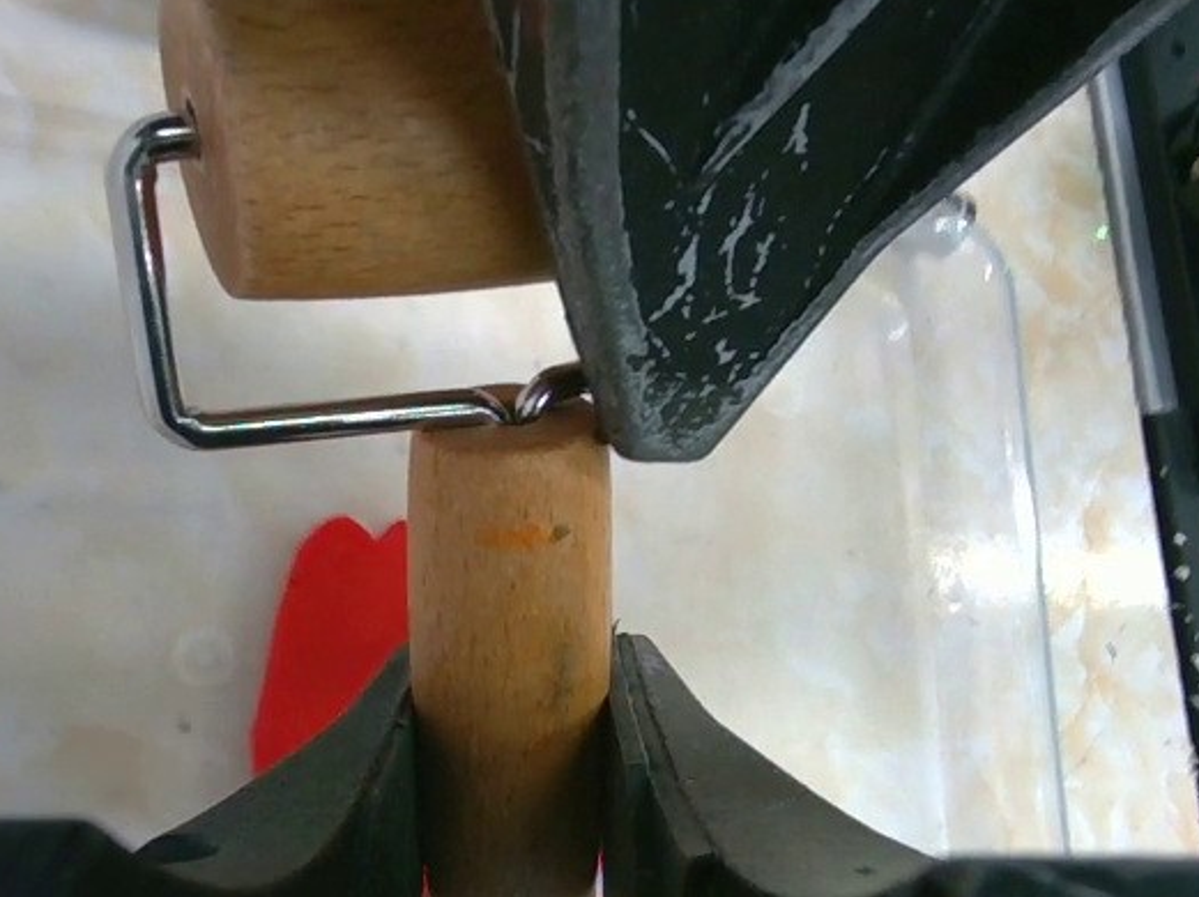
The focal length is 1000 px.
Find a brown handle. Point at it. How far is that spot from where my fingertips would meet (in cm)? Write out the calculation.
Where the fingertips would meet: pixel (529, 660), depth ≈ 14.9 cm
Brown handle: pixel (509, 484), depth ≈ 10.1 cm
Ahead = object depth − fingertip depth = 10.1 − 14.9 = -4.8 cm
Right of the fingertips ≈ -0.2 cm
Down from the fingertips ≈ -2.4 cm
Straight-line distance = √(ahead² + right² + down²) = √((-4.8)² + (-0.2)² + (-2.4)²) = 5.4 cm
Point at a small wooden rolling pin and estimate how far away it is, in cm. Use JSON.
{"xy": [360, 192], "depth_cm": 7.6}
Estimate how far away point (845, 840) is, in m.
0.08
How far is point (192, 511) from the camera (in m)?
0.20
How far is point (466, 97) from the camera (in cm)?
7.5
